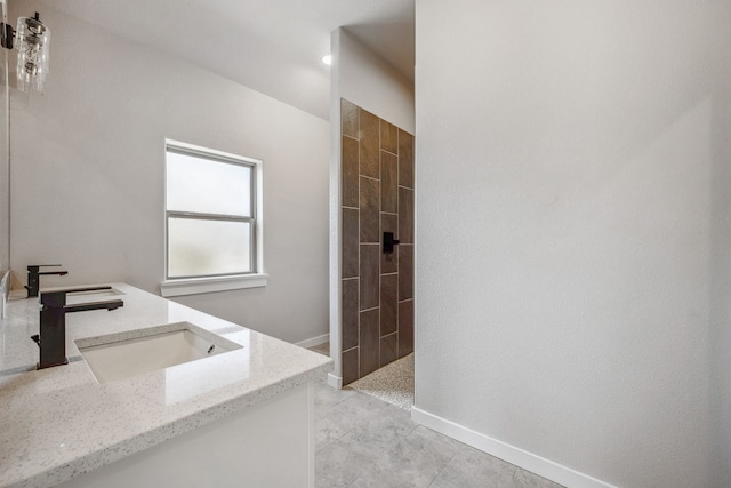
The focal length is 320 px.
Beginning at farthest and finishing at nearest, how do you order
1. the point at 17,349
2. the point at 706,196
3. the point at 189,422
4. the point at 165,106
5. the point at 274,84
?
the point at 274,84
the point at 165,106
the point at 706,196
the point at 17,349
the point at 189,422

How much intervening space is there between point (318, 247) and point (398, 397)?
197 cm

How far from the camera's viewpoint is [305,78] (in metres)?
2.99

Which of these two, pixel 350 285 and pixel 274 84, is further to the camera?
pixel 274 84

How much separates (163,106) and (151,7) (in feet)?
2.21

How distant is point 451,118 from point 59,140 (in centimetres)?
249

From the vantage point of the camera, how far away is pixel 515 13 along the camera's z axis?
1.65 meters

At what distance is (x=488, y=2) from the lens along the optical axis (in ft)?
5.71

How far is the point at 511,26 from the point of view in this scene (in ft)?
5.47

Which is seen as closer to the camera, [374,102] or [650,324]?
[650,324]

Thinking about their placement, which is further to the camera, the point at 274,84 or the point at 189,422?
the point at 274,84

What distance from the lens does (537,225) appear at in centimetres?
161

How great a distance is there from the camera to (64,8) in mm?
2088

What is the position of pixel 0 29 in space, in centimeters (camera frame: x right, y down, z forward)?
(-163, -96, 144)

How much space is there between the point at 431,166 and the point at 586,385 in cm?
137

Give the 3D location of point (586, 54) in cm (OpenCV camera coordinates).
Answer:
(100, -86, 146)

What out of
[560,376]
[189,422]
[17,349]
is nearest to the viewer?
[189,422]

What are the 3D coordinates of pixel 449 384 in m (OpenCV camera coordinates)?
(0.49, 0.83, 1.90)

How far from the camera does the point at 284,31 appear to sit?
7.82 ft

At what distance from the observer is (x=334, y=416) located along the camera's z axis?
2123 mm

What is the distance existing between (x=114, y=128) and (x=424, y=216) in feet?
7.48

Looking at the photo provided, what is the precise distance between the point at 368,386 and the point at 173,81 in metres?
2.91

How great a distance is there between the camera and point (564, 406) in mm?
1519
